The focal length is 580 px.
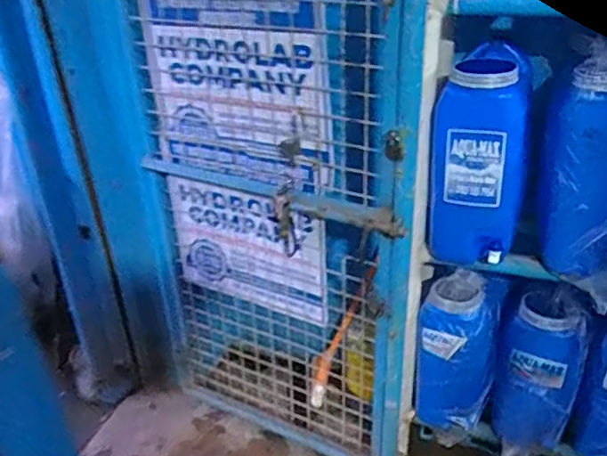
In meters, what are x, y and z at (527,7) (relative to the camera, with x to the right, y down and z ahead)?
(0.415, -0.408, 1.070)

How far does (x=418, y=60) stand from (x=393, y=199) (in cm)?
27.8

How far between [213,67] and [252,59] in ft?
0.364

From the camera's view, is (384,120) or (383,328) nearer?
(384,120)

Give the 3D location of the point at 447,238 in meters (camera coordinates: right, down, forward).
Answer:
(0.321, 0.023, 1.288)

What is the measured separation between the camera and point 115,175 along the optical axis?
1677mm

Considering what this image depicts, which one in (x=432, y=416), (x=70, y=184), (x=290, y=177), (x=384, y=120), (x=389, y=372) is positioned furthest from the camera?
(x=70, y=184)

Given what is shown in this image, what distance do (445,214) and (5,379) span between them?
937 mm

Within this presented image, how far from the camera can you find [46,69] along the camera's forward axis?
5.085ft

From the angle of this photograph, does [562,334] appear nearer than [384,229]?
No

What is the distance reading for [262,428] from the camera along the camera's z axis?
1.794 m

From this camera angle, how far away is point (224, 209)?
1461 mm

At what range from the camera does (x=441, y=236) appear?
51.08 inches

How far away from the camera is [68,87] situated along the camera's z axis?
1.530m

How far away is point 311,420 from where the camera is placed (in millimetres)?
1703

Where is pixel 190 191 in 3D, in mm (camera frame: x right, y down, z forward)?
(-290, -93, 1487)

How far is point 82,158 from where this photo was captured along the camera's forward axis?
5.565 ft

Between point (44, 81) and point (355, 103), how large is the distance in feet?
3.159

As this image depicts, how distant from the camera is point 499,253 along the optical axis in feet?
4.058

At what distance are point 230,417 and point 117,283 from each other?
568mm

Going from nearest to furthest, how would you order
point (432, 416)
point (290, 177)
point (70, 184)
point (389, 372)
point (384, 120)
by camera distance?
point (384, 120) < point (290, 177) < point (389, 372) < point (432, 416) < point (70, 184)

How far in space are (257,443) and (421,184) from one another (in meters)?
1.003

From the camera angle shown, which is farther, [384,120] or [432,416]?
[432,416]
